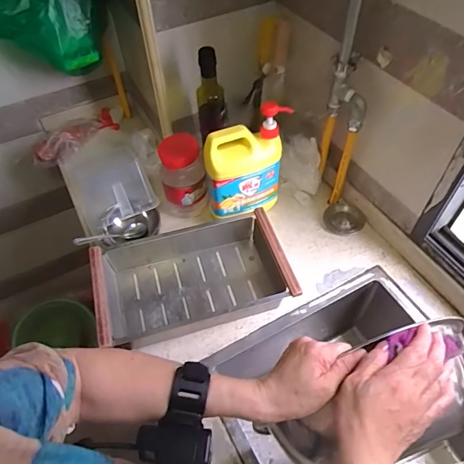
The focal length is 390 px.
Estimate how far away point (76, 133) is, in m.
0.96
